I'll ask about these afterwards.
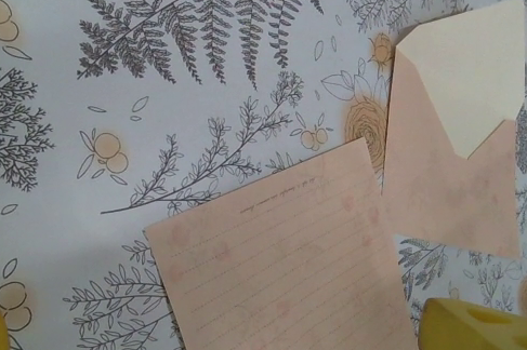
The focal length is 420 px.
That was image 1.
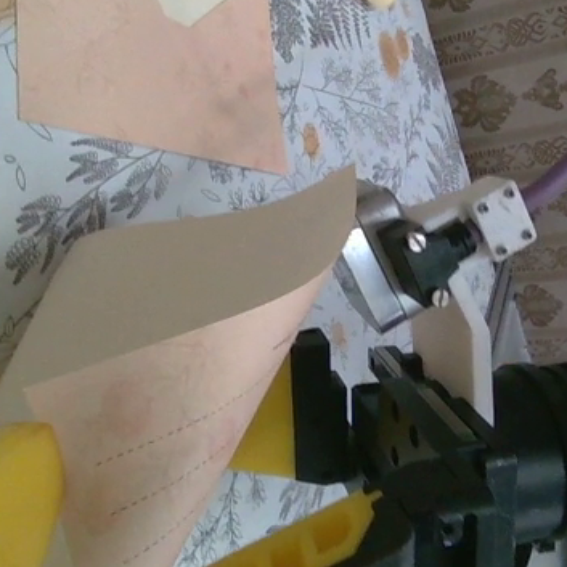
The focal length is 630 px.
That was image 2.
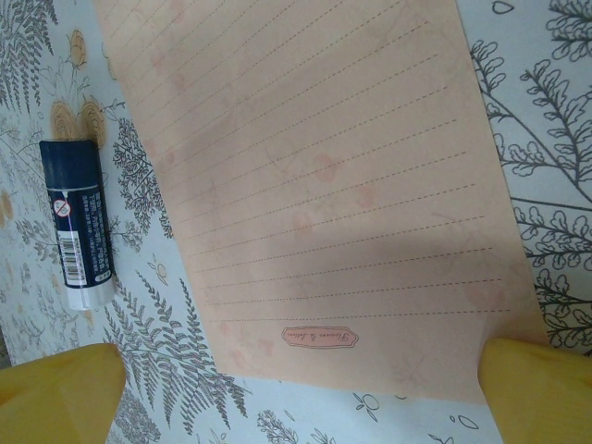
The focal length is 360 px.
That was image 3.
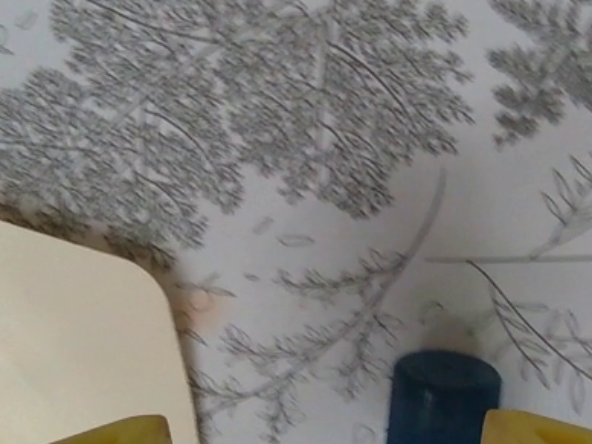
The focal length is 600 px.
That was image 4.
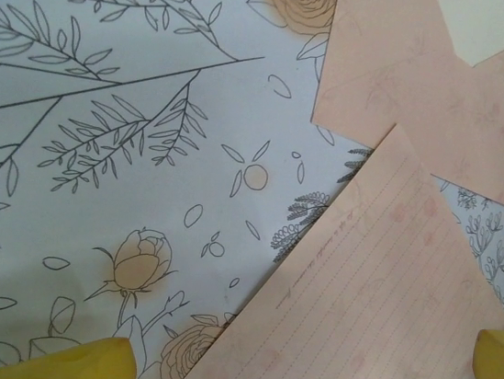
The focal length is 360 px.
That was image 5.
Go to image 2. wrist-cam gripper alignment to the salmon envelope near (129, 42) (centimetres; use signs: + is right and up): -8.9, 2.5
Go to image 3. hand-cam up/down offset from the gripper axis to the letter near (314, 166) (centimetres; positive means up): 3.9
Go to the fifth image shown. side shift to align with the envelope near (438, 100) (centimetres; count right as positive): 6.8
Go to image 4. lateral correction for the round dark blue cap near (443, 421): right
